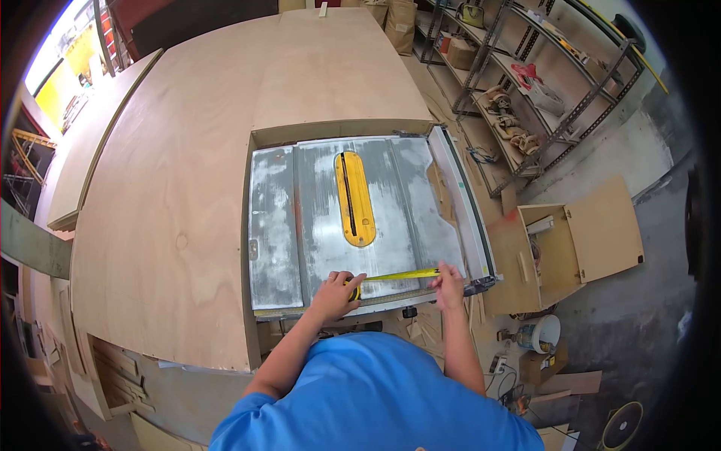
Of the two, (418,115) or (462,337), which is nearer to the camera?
(462,337)

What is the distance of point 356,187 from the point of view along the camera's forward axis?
2.453ft

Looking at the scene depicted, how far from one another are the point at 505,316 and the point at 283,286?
1696 mm

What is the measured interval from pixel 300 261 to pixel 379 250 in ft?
0.759

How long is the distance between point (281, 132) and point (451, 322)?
87.8 centimetres

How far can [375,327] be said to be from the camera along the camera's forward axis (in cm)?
133.4

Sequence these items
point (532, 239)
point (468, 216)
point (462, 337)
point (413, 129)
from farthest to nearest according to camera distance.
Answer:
point (532, 239) → point (413, 129) → point (468, 216) → point (462, 337)

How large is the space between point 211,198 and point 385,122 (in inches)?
28.95

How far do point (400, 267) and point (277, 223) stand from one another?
0.392 m

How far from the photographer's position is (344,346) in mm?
416

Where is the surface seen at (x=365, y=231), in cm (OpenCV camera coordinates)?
(4.7, 2.7, 69.7)

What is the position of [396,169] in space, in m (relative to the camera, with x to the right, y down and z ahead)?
(0.162, -0.186, 0.785)

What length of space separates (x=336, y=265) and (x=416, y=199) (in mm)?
341

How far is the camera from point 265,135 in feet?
2.768

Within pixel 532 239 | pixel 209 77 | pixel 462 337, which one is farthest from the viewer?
pixel 532 239

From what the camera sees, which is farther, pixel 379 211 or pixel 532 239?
pixel 532 239

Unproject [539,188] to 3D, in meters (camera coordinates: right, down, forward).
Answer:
(1.616, -0.291, 1.466)

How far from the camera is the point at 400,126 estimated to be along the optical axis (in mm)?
904

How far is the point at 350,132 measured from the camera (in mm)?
915

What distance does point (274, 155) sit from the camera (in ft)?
2.528

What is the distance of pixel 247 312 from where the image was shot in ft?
1.945

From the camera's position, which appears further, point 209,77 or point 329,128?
point 209,77

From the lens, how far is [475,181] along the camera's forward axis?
6.027 feet
